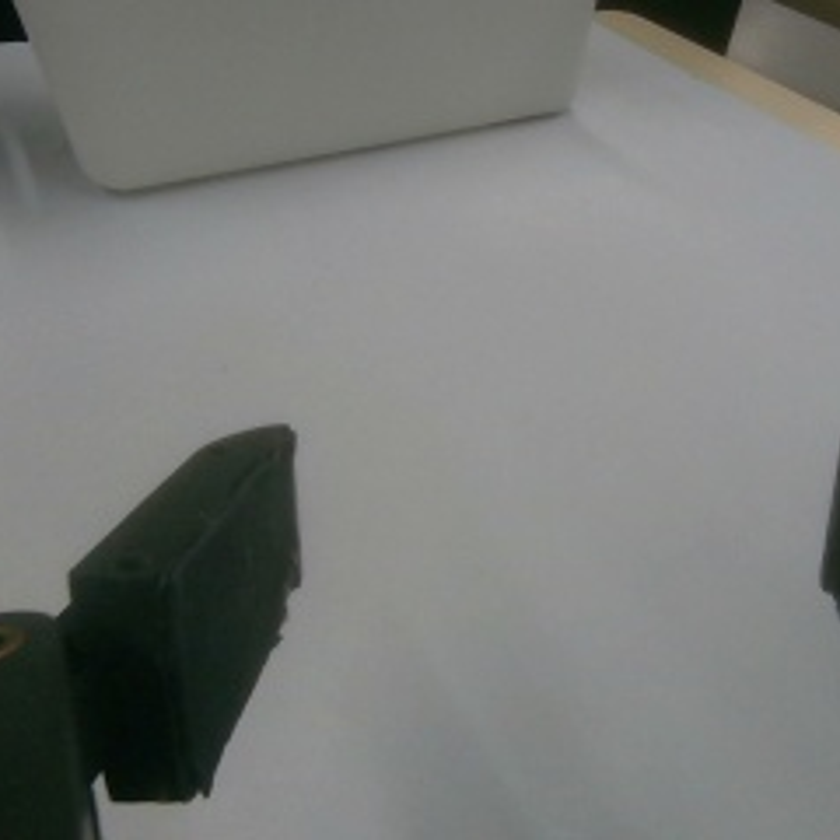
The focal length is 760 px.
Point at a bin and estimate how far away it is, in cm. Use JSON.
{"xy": [302, 82], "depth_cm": 33.8}
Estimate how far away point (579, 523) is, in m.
0.22
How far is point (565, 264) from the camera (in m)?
0.32
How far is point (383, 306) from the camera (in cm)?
29.3
